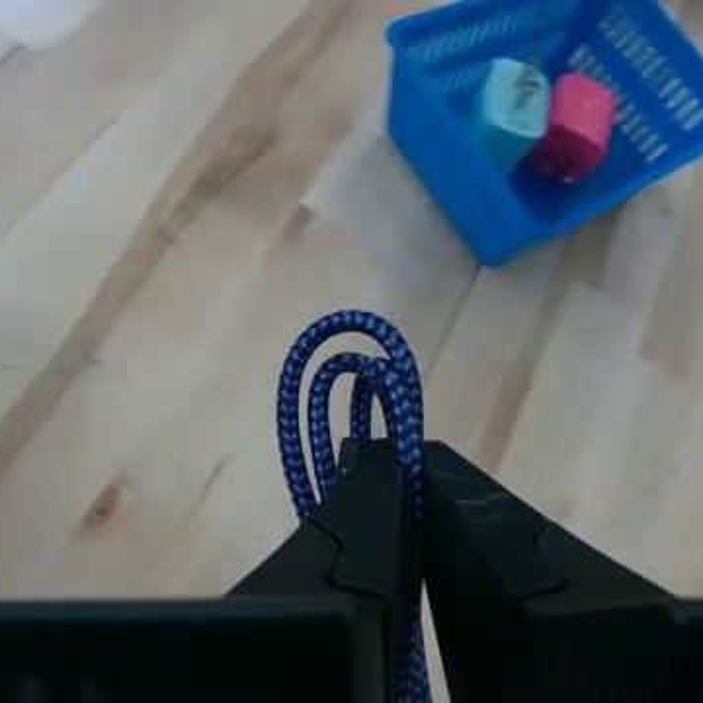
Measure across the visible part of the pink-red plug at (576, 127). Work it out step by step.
Actual size ≈ 5.1 cm
Edges: (558, 178), (593, 80)
Size in the image = √((593 − 558)² + (178 − 80)²) = 104 px
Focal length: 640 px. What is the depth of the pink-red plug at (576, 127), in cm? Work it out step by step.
Distance = focal length × actual size ÷ size in the image = 640 × 5.1 ÷ 104 = 31.4 cm
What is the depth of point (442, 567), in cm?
8.4
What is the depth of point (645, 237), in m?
0.331
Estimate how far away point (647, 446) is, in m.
0.285
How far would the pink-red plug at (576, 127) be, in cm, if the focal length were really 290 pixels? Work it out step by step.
Distance = focal length × actual size ÷ size in the image = 290 × 5.1 ÷ 104 = 14.2 cm
